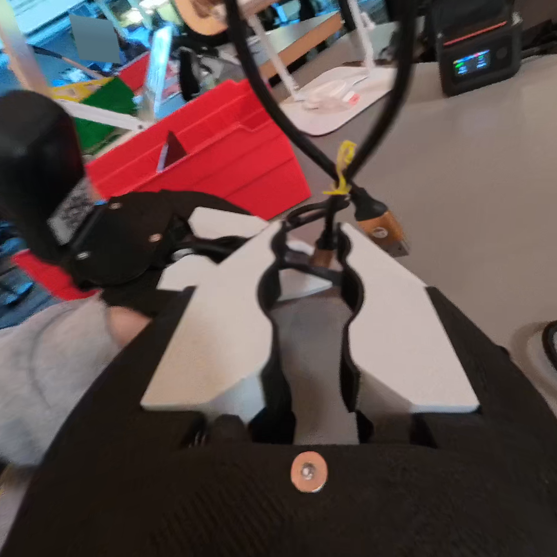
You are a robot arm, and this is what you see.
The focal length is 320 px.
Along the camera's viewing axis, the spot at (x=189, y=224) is 21.9 cm out.
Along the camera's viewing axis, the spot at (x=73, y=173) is 17.9 cm out.
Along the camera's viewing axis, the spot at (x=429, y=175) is 26.3 cm out.
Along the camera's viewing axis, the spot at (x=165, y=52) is 59.5 cm out.
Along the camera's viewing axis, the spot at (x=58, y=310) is 28.4 cm out.
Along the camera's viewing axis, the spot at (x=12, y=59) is 48.7 cm out.
